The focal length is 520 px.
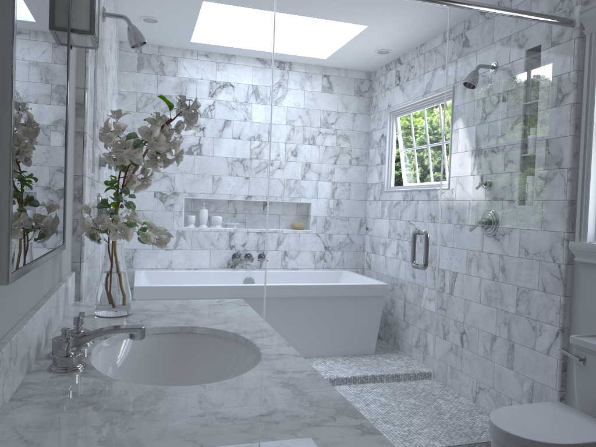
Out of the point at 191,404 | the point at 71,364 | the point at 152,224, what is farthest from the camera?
the point at 152,224

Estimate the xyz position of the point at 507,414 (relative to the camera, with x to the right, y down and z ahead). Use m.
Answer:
(0.83, 0.76, 2.05)

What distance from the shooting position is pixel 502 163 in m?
5.63

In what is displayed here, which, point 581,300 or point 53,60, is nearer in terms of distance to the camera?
point 53,60

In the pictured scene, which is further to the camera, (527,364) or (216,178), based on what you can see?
(216,178)

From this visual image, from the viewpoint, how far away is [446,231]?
18.2 feet

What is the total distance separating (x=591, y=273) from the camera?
2504 mm

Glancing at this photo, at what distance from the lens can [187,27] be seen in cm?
662

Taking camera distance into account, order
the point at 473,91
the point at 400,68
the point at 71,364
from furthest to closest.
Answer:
1. the point at 400,68
2. the point at 473,91
3. the point at 71,364

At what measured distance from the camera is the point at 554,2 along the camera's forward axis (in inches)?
107

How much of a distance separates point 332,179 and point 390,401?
298 centimetres

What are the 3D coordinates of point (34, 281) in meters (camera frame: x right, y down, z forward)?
(-0.64, 0.14, 1.25)

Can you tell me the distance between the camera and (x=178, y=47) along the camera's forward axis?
696cm

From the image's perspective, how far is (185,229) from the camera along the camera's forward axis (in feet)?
20.1

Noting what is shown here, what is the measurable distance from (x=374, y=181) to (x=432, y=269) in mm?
1600

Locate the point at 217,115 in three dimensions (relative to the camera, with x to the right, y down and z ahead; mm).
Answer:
(-1046, -1401, 6698)

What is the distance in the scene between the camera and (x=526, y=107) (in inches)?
231

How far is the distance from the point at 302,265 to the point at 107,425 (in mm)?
5282

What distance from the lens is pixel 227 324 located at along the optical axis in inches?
63.3

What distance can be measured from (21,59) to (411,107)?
242 inches

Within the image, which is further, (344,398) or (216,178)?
(216,178)

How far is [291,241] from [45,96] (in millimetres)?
5065

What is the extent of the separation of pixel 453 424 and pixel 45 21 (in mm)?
4467
